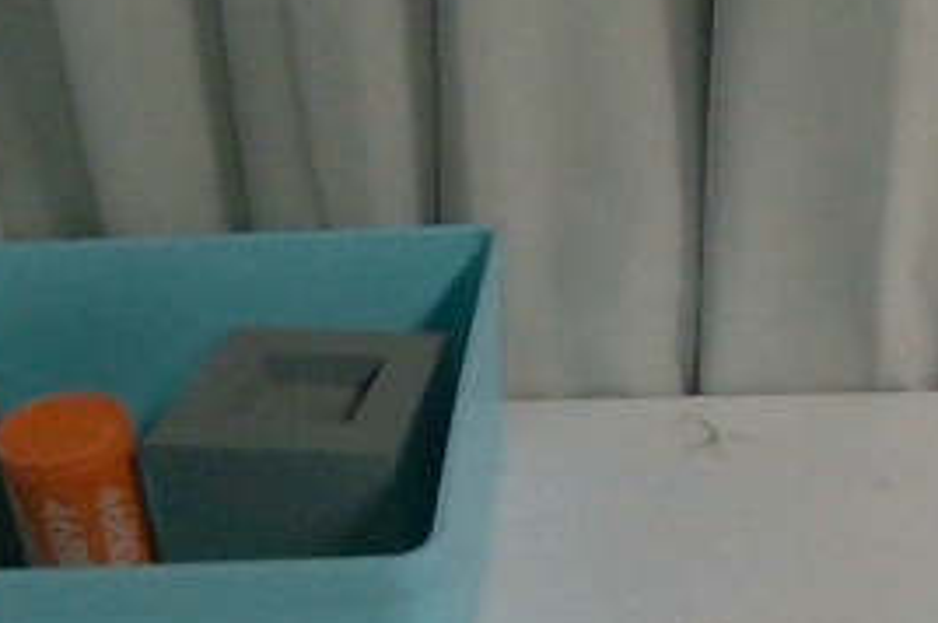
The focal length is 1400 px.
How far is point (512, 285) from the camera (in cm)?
63.5
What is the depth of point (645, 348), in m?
0.667
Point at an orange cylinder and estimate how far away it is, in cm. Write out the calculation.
Position in the image: (61, 446)
Endpoints: (12, 493), (139, 472)
Size in pixels = √((139 − 12)² + (493 − 472)²) = 129 px
Physical size ≈ 4.2 cm
Depth = focal length × physical size / size in pixels = 1400 × 4.2 / 129 = 45.6 cm
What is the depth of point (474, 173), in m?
0.595
